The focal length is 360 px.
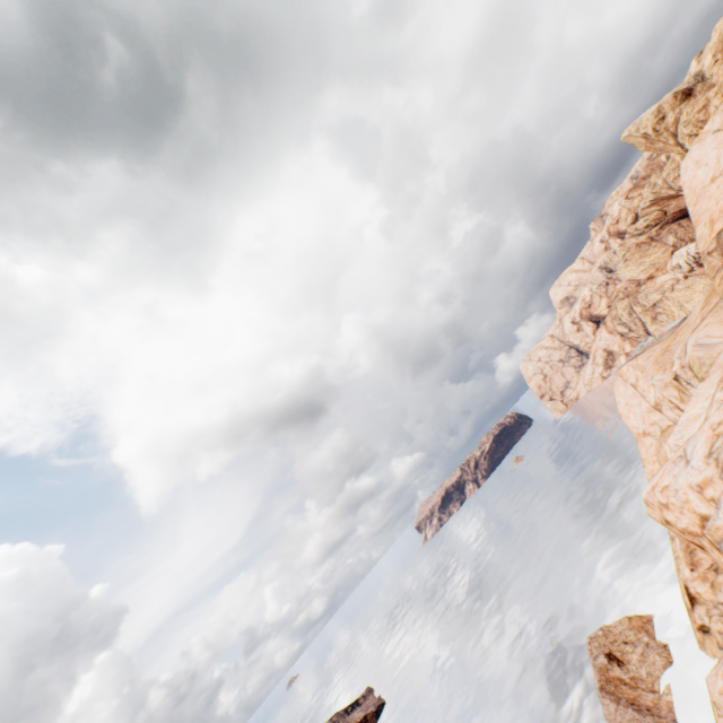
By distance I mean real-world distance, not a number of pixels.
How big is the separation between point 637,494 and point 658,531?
1242 centimetres

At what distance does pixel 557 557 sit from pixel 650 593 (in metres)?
26.9

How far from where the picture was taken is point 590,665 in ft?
136

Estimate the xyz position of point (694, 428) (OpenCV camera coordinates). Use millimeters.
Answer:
(18723, 3783, 20344)

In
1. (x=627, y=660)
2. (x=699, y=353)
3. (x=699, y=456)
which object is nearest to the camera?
(x=699, y=456)

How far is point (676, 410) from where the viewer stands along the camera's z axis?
99.9ft

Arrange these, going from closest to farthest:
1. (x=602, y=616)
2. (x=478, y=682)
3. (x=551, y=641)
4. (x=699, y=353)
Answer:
(x=699, y=353)
(x=602, y=616)
(x=551, y=641)
(x=478, y=682)

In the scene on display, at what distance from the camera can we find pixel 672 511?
48.1 feet

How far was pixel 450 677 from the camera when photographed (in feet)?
222

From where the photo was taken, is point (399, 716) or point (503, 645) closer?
point (503, 645)

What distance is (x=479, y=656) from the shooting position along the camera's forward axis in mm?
64188

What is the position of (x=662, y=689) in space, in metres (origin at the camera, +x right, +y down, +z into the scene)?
(26.96, 29.39, 32.38)

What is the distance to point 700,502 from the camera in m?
13.0

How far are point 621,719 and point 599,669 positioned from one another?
5027 mm

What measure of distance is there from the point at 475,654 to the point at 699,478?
73.5 metres

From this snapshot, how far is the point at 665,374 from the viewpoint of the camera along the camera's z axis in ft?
91.1

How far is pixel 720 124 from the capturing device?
86.0 feet

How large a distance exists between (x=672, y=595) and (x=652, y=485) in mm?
37313

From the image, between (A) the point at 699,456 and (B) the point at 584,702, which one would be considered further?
(B) the point at 584,702

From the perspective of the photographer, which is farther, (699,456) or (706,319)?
(706,319)

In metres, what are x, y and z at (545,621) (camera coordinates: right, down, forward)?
(27.99, 39.71, 55.12)

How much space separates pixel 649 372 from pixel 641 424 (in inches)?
370

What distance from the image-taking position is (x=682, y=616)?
118 feet
